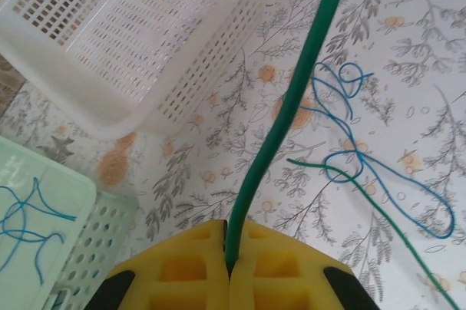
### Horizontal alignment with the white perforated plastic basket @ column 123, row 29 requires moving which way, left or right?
left

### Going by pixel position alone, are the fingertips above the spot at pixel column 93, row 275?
yes

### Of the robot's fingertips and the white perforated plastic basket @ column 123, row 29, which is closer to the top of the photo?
the white perforated plastic basket @ column 123, row 29

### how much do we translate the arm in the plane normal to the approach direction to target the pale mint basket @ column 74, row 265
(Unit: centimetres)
left 13.1 cm, then down 15.0 cm

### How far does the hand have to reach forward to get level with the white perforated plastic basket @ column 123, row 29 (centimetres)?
39.9 cm

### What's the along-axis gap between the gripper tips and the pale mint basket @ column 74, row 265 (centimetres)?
10.9 cm

